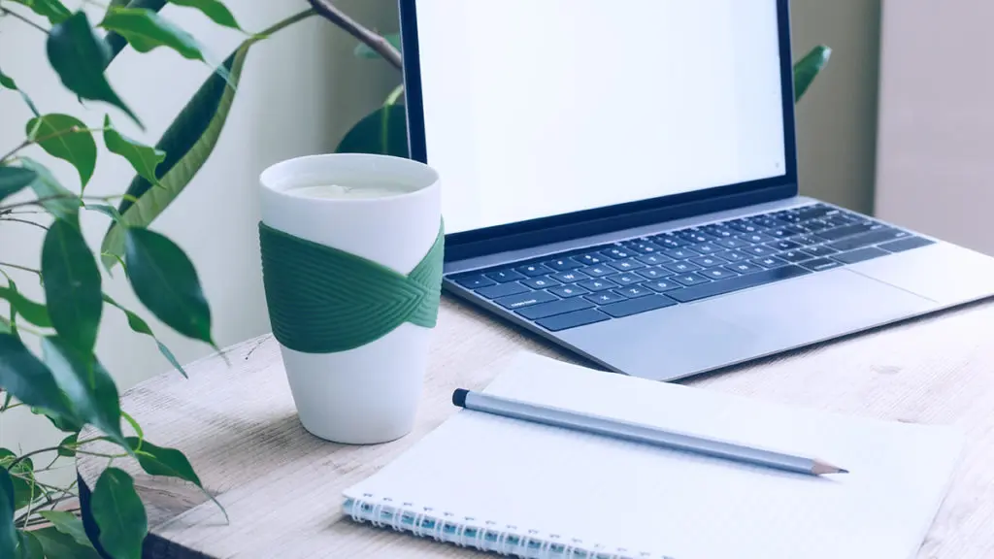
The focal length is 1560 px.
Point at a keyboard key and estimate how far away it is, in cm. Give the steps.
Location: (737, 283)
Opposite edges: (668, 295), (806, 270)
Apparent size = √((806 − 668)² + (295 − 270)²) = 140 px
Physical size ≈ 7.7 cm
Distance from the camera = focal length × physical size ÷ apparent size = 1560 × 7.7 ÷ 140 = 85.8 cm
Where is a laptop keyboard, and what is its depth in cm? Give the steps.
Location: (685, 264)
Opposite edges: (450, 279), (927, 240)
Apparent size = √((927 − 450)² + (279 − 240)²) = 479 px
Physical size ≈ 27.1 cm
Distance from the camera = focal length × physical size ÷ apparent size = 1560 × 27.1 ÷ 479 = 88.3 cm
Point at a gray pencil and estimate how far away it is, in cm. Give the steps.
Location: (637, 433)
Opposite edges: (452, 397), (845, 472)
Apparent size = √((845 − 452)² + (472 − 397)²) = 400 px
Physical size ≈ 17.3 cm
Distance from the camera = focal length × physical size ÷ apparent size = 1560 × 17.3 ÷ 400 = 67.5 cm
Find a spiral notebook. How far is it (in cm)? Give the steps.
Location: (656, 482)
Opposite edges: (353, 487), (944, 482)
Apparent size = √((944 − 353)² + (487 − 482)²) = 591 px
Physical size ≈ 24.3 cm
Distance from the camera = focal length × physical size ÷ apparent size = 1560 × 24.3 ÷ 591 = 64.1 cm
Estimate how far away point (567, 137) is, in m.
0.915
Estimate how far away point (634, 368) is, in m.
0.745
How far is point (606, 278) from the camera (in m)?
0.856
